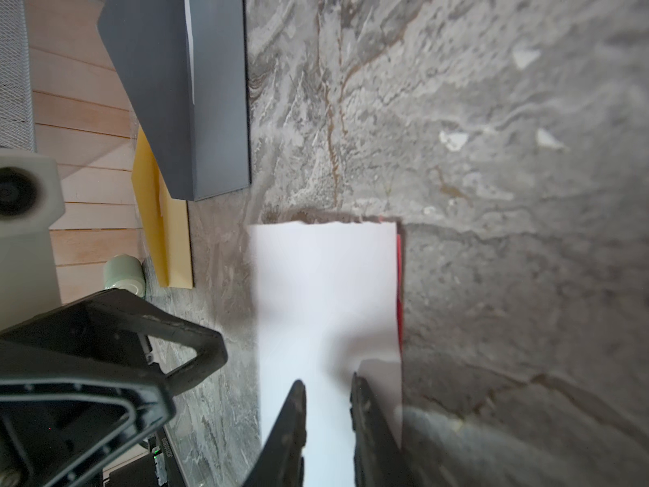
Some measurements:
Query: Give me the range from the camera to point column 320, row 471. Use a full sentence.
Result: The camera sees point column 320, row 471 at a depth of 5 inches.
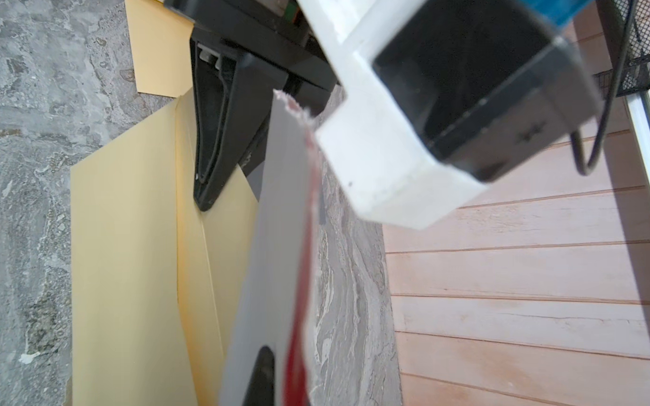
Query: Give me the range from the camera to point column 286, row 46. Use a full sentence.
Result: The camera sees point column 286, row 46 at a depth of 4 inches.
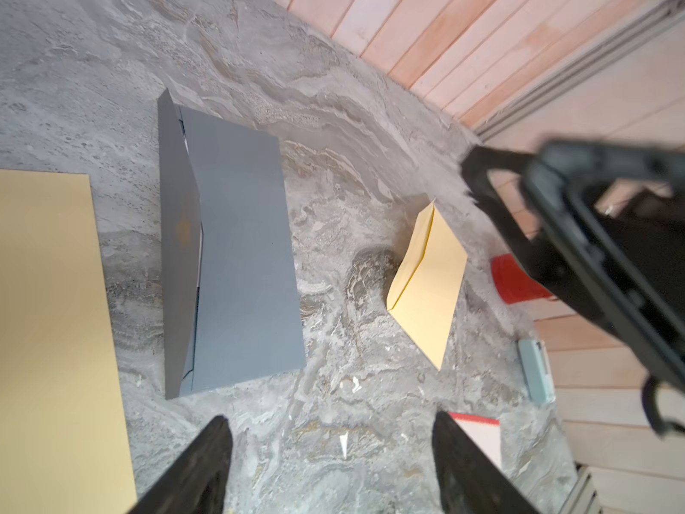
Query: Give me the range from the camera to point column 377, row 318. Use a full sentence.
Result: The camera sees point column 377, row 318 at a depth of 13 inches.
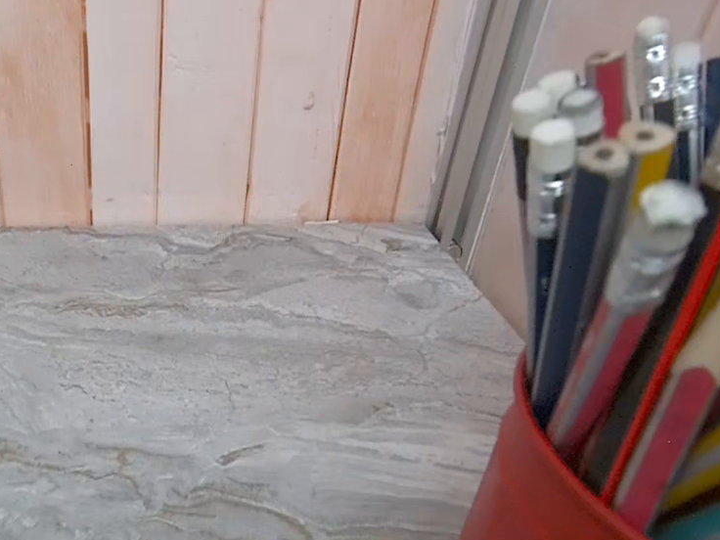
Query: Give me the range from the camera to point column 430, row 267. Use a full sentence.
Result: The camera sees point column 430, row 267 at a depth of 19 inches.
